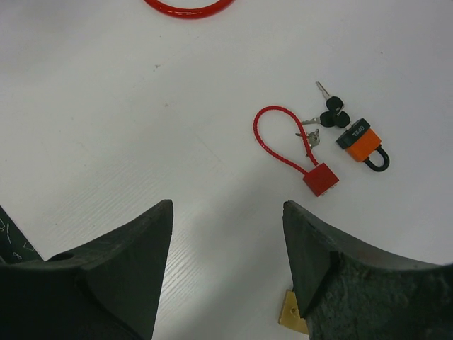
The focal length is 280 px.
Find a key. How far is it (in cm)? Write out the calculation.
Position in the image: (334, 104)
Endpoints: (319, 89), (340, 110)
Size in the image = √((340 − 319)² + (110 − 89)²) = 30 px
Actual size ≈ 4.3 cm
Distance = focal length × actual size ÷ size in the image = 280 × 4.3 ÷ 30 = 40.1 cm
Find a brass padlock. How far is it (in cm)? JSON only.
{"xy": [290, 319], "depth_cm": 31.5}
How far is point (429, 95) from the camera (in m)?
0.403
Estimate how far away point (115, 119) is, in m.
0.367
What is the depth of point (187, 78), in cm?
38.6
